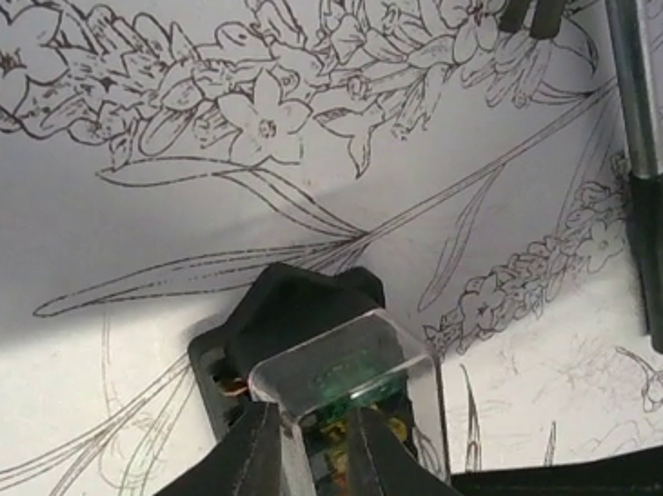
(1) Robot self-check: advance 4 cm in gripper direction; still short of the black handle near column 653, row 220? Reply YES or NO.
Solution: YES
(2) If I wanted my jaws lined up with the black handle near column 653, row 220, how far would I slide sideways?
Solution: right: 11.3 cm
